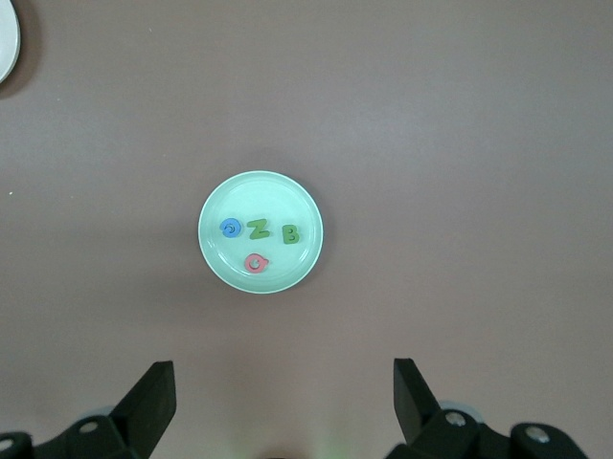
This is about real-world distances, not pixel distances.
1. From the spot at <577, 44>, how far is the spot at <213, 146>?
approx. 583 mm
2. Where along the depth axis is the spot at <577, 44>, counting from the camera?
approx. 561 mm
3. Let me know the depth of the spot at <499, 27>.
approx. 559 mm
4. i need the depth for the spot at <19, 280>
approx. 632 mm
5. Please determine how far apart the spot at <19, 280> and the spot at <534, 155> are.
approx. 886 mm
